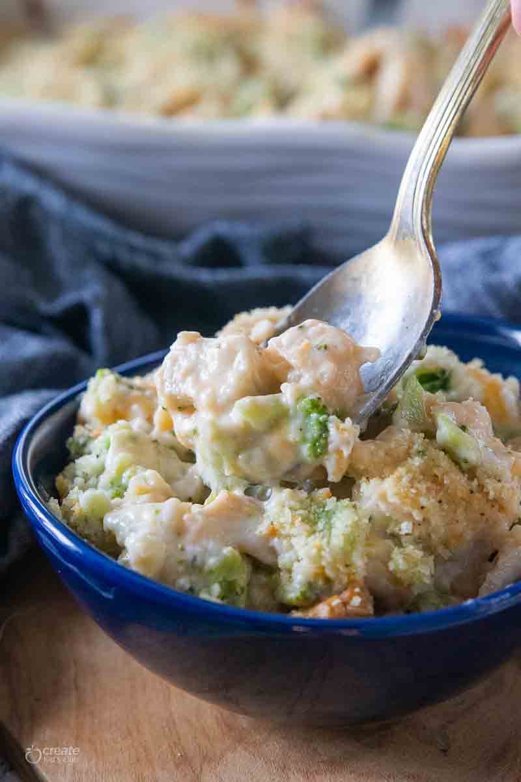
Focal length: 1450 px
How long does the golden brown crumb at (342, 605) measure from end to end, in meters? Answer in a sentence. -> The length of the golden brown crumb at (342, 605) is about 0.019 m.
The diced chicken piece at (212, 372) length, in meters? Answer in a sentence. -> The object referred to as the diced chicken piece at (212, 372) is roughly 0.029 m long.
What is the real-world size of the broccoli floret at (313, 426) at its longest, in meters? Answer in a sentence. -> The longest visible dimension of the broccoli floret at (313, 426) is 0.015 m.
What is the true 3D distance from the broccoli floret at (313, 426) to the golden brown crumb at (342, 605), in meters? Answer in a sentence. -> The distance from the broccoli floret at (313, 426) to the golden brown crumb at (342, 605) is 0.046 m.
